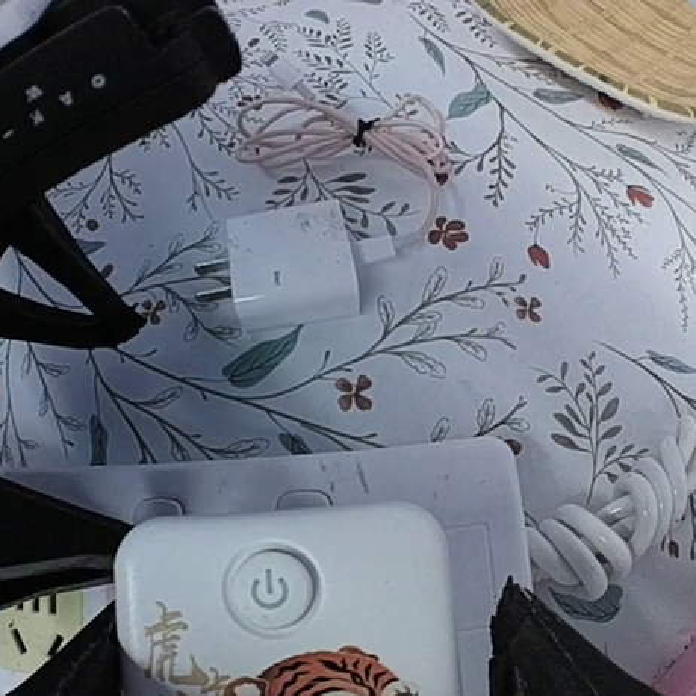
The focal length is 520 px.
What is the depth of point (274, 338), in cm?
19.0
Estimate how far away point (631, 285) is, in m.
0.188
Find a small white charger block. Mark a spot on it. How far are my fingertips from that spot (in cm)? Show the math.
Where the fingertips would meet: pixel (322, 623), depth ≈ 9.3 cm
Small white charger block: pixel (291, 256), depth ≈ 17.2 cm
Forward = object depth - fingertip depth = 17.2 - 9.3 = 7.9 cm
Right of the fingertips ≈ -0.9 cm
Down from the fingertips ≈ -8.7 cm
Total distance = √(forward² + right² + down²) = √(7.9² + (-0.9)² + (-8.7)²) = 11.8 cm
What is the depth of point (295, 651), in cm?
6.8
